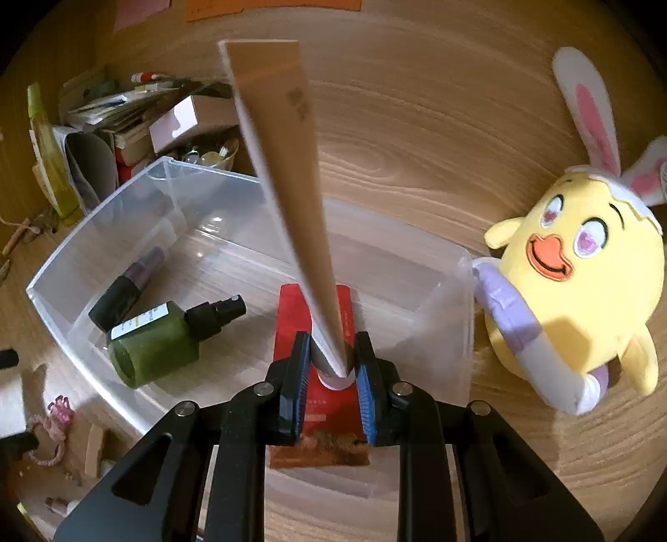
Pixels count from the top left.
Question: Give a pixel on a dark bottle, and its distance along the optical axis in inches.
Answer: (124, 287), 6 inches

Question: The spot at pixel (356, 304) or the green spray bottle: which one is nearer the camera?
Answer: green spray bottle

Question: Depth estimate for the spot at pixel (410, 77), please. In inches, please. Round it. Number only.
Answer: 6

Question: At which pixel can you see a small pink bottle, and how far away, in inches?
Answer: no small pink bottle in this image

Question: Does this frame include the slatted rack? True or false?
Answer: false

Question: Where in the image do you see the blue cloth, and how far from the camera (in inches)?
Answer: blue cloth not found

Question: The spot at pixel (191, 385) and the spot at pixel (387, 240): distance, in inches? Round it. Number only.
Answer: 6

